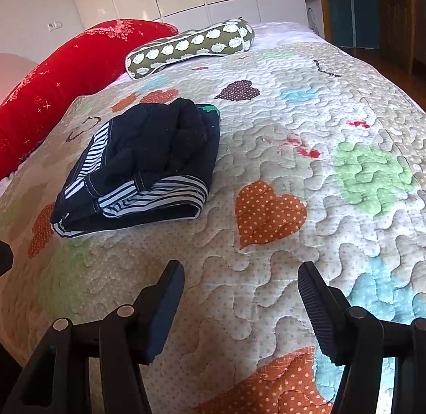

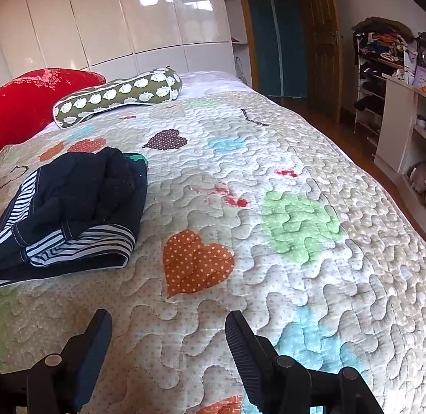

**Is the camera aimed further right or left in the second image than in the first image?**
Right

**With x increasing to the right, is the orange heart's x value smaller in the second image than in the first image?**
Yes

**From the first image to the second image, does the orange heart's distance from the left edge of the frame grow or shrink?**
Shrink

